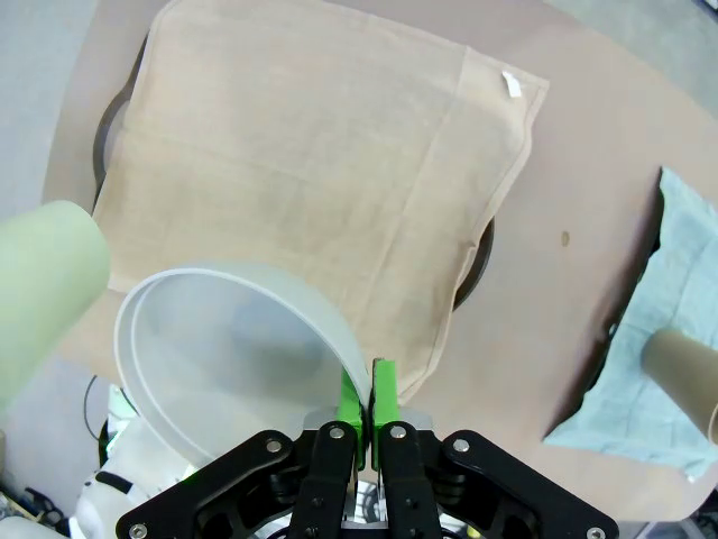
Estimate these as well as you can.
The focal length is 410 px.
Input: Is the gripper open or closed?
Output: It is closed on the rim of the white container.
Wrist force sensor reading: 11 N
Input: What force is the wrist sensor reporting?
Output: 11 N
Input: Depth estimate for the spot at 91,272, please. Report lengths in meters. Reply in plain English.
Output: Somewhere near 0.162 meters.
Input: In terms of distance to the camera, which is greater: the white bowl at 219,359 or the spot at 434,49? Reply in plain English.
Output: The farther one is the spot at 434,49.
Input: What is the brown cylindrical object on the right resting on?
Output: It is on the light blue cloth.
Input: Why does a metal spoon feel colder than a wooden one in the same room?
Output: Metal conducts heat away from your hand faster than wood does.
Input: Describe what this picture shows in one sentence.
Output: A black gripper with green fingertips holds a white, round container by its rim near a beige cloth on a tan surface, with a light green rounded object on the left and a light blue cloth with a brown cylindrical object on the right.
